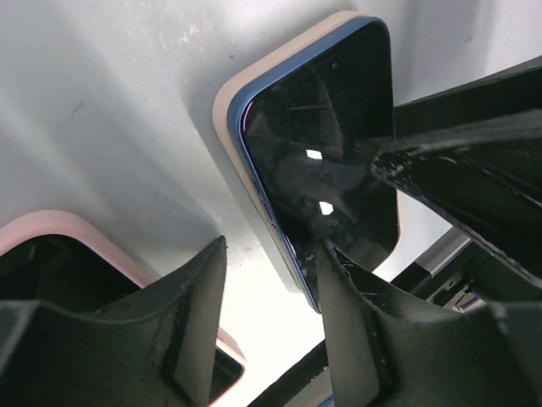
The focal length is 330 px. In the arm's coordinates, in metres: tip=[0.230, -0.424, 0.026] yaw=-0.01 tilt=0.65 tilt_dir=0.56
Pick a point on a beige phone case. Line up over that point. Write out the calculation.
Beige phone case: pixel (222, 110)
Going straight down, the gripper lands at: (254, 230)
Gap right in the image: about -0.015 m
Gap up in the image: about 0.061 m
Image right, in the arm's axes = (cos(yaw), sin(yaw)) = (cos(-0.01), sin(-0.01)) = (1.000, -0.010)
Image up, in the arm's axes = (-sin(yaw), cos(yaw)) = (0.010, 1.000)
Move = gap right * image right + gap up * image up = -0.015 * (1.000, -0.010) + 0.061 * (0.010, 1.000) = (-0.014, 0.061) m
Goal = tip + move = (0.230, -0.424) + (-0.014, 0.061) = (0.216, -0.363) m
Length of the move = sqrt((-0.014)^2 + 0.061^2) = 0.063 m
Already lined up (within 0.02 m)? 0.063 >= 0.02, so no
